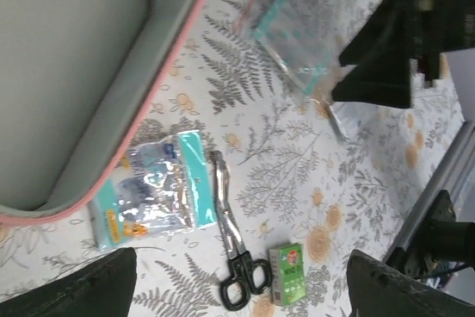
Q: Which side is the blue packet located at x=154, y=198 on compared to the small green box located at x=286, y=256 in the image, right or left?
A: Left.
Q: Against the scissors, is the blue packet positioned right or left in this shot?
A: Left.
